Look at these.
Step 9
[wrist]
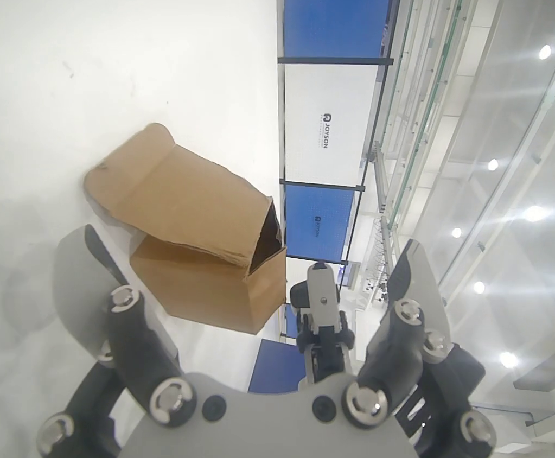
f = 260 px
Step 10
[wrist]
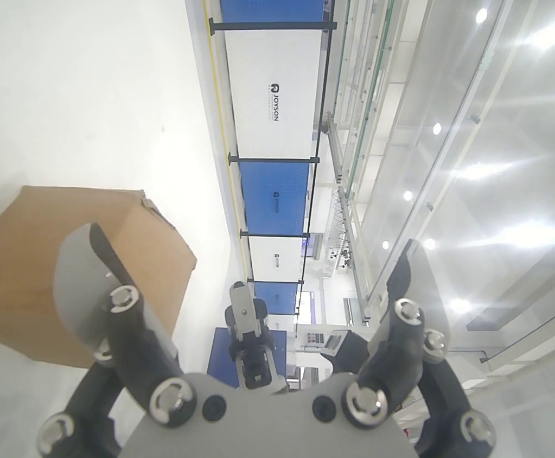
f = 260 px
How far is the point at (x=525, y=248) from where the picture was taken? About 13.3 feet.
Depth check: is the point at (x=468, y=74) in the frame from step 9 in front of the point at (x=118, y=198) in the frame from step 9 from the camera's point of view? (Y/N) N.
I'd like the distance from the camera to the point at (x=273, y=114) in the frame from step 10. About 10.2 feet.
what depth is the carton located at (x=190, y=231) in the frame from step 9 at About 0.5 feet.
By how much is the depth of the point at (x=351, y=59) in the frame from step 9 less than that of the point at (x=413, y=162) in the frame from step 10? 9.1 feet.
